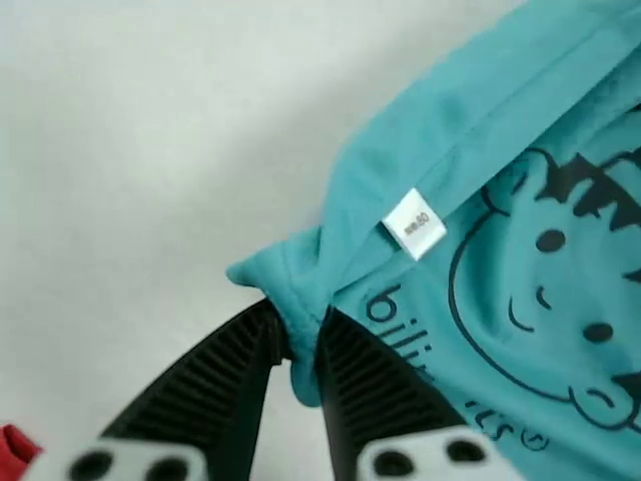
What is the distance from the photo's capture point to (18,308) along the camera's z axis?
0.23m

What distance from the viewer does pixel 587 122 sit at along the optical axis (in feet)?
0.58

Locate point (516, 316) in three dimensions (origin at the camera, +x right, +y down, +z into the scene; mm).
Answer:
(82, 31, 191)

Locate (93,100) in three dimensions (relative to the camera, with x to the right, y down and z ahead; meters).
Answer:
(-0.105, -0.065, 0.211)

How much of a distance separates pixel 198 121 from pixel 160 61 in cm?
3.1

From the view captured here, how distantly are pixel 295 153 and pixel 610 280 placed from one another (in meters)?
0.14

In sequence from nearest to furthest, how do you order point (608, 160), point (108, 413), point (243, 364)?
point (243, 364)
point (608, 160)
point (108, 413)

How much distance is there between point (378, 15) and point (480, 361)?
149 millimetres

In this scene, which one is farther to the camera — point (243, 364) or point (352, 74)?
point (352, 74)

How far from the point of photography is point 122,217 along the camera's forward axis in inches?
8.52

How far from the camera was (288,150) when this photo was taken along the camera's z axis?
0.652 ft

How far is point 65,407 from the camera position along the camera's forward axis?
0.24 metres

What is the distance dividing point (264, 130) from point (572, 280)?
0.14 m

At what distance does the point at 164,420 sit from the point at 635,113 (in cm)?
19.8

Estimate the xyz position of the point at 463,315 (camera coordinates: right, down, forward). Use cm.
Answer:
(6.0, 3.1, 19.1)

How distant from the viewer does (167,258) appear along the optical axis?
0.21 m

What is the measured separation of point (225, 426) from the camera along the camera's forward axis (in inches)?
3.31

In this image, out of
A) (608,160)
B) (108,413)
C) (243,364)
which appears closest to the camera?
(243,364)

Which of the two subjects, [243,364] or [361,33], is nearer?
[243,364]

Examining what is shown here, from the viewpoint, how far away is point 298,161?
199 millimetres

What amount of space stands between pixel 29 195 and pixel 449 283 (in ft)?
0.67

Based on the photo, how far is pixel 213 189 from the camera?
0.679 ft
